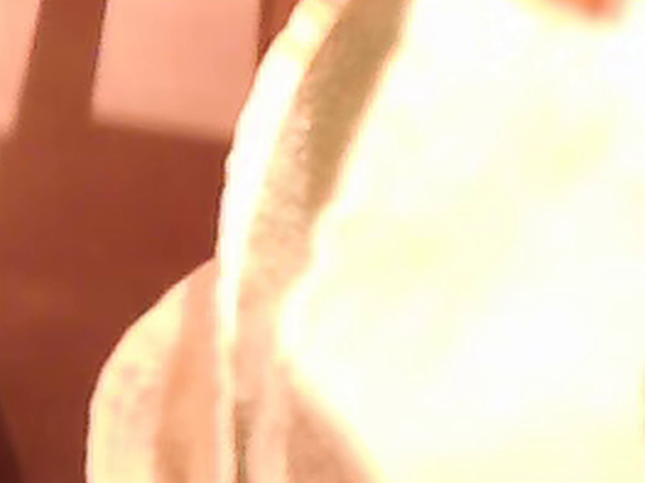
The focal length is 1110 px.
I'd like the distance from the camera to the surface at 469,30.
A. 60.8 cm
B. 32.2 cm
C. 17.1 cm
C
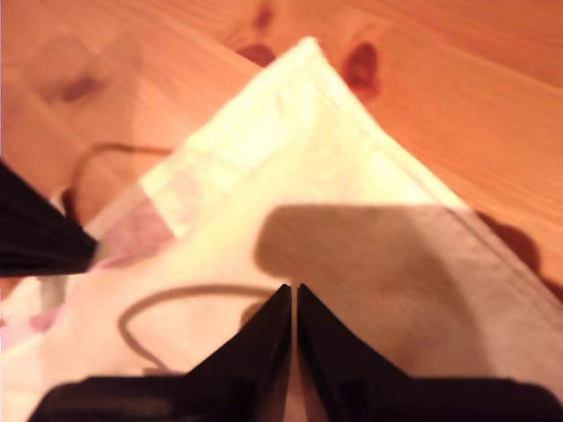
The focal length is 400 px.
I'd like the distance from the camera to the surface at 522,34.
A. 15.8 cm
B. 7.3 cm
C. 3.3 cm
A
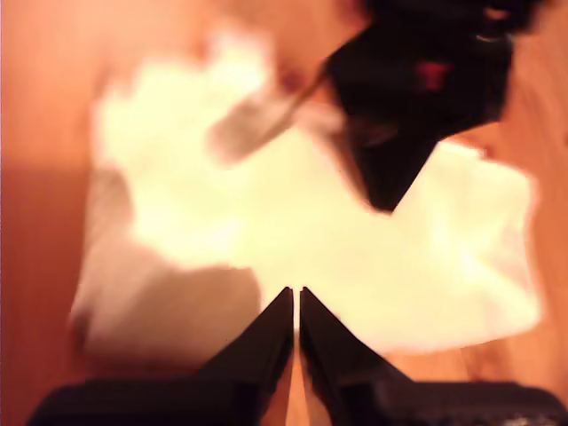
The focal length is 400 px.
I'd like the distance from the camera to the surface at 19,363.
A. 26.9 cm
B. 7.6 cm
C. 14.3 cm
C
